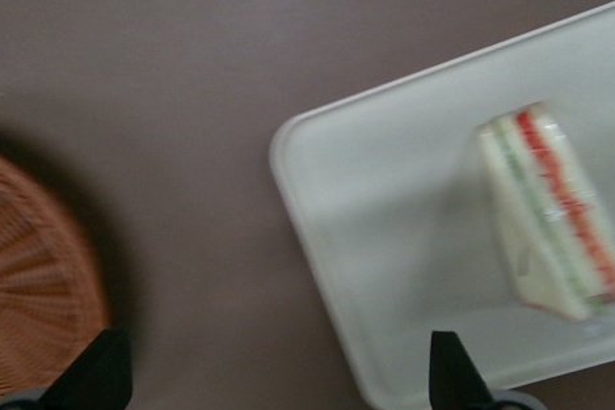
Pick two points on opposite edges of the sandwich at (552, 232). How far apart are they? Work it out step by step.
Physical size ≈ 14.5 cm
Opposite edges: (497, 118), (593, 317)
Size in the image = √((593 − 497)² + (317 − 118)²) = 221 px
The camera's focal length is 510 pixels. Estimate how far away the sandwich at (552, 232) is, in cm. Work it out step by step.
Distance = focal length × physical size ÷ size in the image = 510 × 14.5 ÷ 221 = 33.5 cm
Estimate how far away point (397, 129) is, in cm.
37.1
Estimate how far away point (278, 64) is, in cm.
36.8
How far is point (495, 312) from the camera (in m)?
0.401
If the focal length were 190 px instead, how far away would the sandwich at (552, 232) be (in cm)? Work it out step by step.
Distance = focal length × physical size ÷ size in the image = 190 × 14.5 ÷ 221 = 12.5 cm
